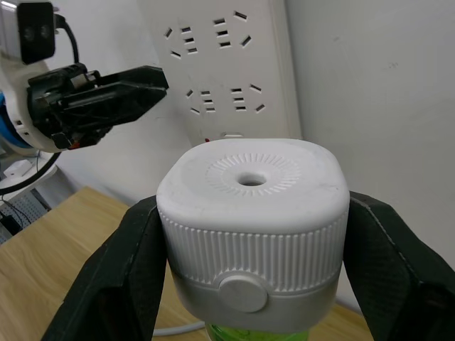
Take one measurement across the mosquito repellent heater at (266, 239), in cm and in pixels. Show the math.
Real size ≈ 5.0 cm
Endpoints: (166, 239), (344, 239)
Size in pixels = 344 − 166 = 178 px
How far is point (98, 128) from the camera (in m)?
0.21
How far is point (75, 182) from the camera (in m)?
0.79
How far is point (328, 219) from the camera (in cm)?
6.8
